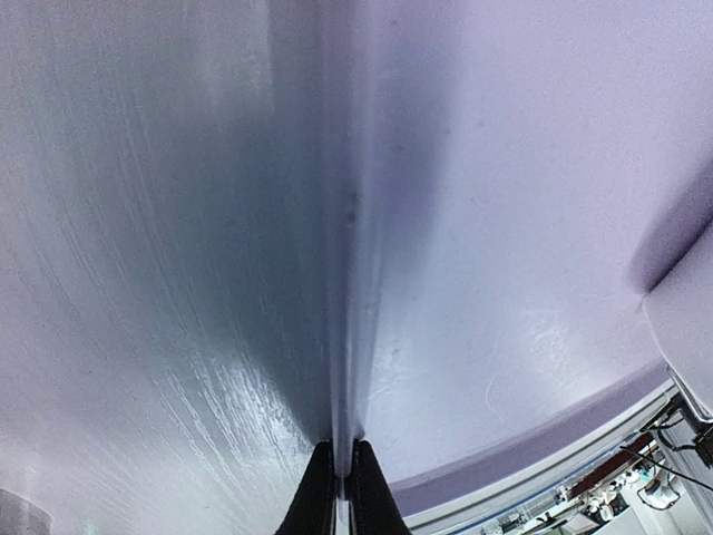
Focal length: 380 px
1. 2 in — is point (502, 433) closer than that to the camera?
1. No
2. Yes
1
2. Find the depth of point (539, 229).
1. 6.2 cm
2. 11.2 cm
1
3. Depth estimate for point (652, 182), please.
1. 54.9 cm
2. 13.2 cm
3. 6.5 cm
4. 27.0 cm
3
